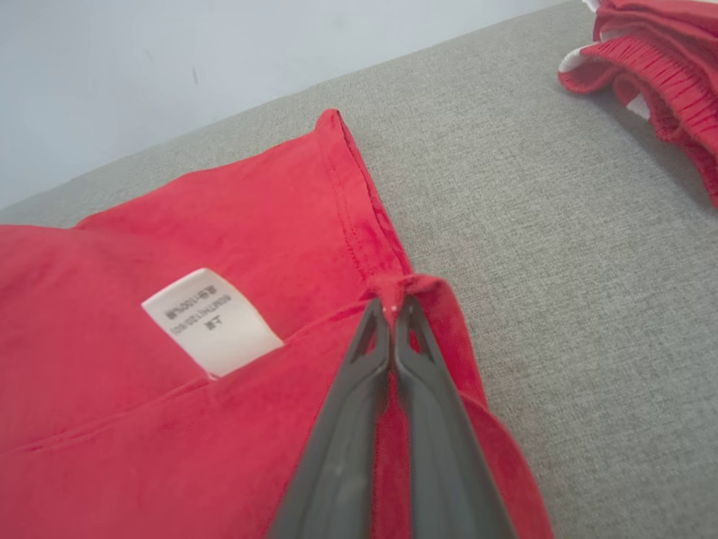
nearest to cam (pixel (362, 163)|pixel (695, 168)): pixel (695, 168)
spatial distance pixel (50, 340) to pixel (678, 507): 26.5 cm
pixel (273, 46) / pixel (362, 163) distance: 32.5 cm
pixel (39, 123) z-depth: 48.2 cm
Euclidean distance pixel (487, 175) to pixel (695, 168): 9.2 cm
